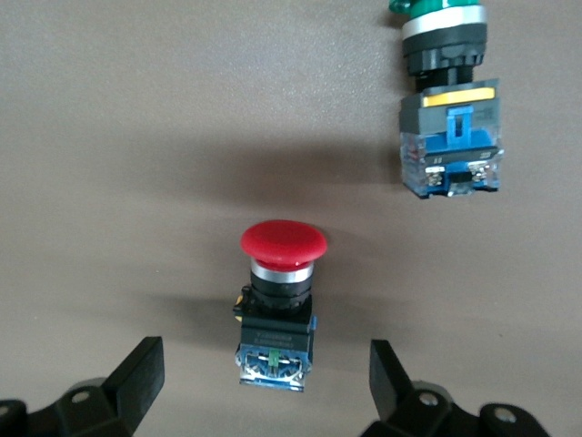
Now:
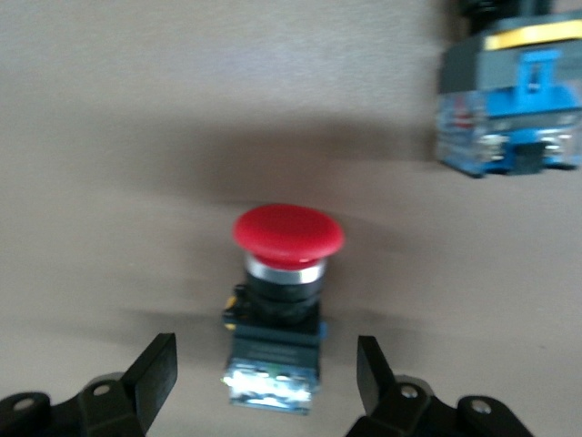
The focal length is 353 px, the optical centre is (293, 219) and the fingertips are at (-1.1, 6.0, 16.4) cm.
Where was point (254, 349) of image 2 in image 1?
[258, 337]
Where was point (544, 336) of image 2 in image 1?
[501, 326]
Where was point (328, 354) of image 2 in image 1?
[319, 334]
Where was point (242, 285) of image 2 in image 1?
[248, 286]
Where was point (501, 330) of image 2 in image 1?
[465, 320]
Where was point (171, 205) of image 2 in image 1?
[178, 208]
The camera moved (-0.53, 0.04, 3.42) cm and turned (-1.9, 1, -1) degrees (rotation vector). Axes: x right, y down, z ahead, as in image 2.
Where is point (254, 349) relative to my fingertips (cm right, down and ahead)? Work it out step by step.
In image 1: (258, 337)
Lens distortion: small
Corrected for the turn = (258, 337) rotated by (1.9, -1, 1) degrees = (250, 324)
Shift in y = 324 − 349 = -25 px
Pixels from centre = 324 − 219 = 105 px
Depth = (focal length × move down − pixels from centre × move ahead) / shift = (353 × 0.04 − 105 × 3.42) / (-25) = (14.12 − 359.1) / (-25) = -344.98 / (-25) = 13.8 cm
Right of the camera = (x − centre x) × depth / focal length = (254 − 293) × 13.8 / 353 = -1.5 cm
Down from the camera = (y − centre y) × depth / focal length = (349 − 219) × 13.8 / 353 = 5.1 cm
From the fingertips = (right, down, depth) − fingertips = (-1.5, 5.1, 13.8) − (-1.1, 6.0, 16.4) = (-0.4, -0.9, -2.6) cm
Would closing now pinch that exact spot? maybe
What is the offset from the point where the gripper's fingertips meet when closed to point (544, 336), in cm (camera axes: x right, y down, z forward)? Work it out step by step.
In image 1: (501, 326)
Lens distortion: small
Corrected for the turn = (501, 326) rotated by (1.9, -1, 1) degrees = (489, 316)
Shift in x = 489 − 544 = -55 px
Pixels from centre = 489 − 293 = 196 px
Depth = (focal length × move right − pixels from centre × move ahead) / shift = (353 × (-0.53) − 196 × 3.42) / (-55) = (-187.09 − 670.32) / (-55) = -857.41 / (-55) = 15.6 cm
Right of the camera = (x − centre x) × depth / focal length = (544 − 293) × 15.6 / 353 = 11.1 cm
Down from the camera = (y − centre y) × depth / focal length = (336 − 219) × 15.6 / 353 = 5.2 cm
From the fingertips = (right, down, depth) − fingertips = (11.1, 5.2, 15.6) − (-1.1, 6.0, 16.4) = (12.2, -0.8, -0.8) cm
Would closing now pinch that exact spot? no
